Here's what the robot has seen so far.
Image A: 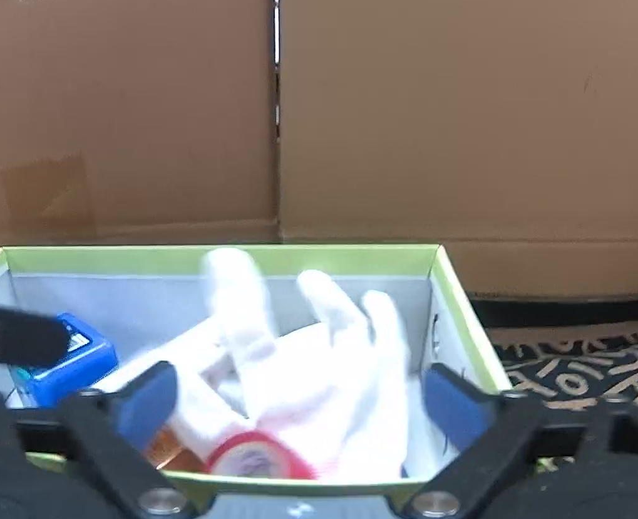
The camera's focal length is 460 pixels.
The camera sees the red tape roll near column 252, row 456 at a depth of 7 in.
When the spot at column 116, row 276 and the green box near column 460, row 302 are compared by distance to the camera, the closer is the green box near column 460, row 302.
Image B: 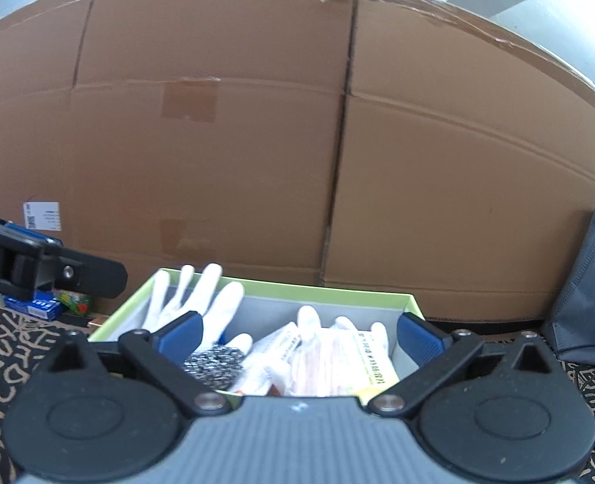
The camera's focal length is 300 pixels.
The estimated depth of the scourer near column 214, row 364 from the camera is 9 in.
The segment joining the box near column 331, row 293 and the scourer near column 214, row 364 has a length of 6 in.
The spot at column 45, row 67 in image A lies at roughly 10 in from the camera.
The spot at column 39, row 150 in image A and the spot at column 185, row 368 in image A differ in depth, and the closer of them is the spot at column 185, row 368 in image A.
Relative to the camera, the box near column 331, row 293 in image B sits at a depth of 12 in.
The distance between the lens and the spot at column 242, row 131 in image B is 12 in.
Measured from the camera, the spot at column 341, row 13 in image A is 10 in away.
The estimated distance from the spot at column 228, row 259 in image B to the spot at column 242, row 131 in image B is 6 in.
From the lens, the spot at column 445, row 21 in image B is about 11 in away.
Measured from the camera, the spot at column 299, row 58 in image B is 11 in away.
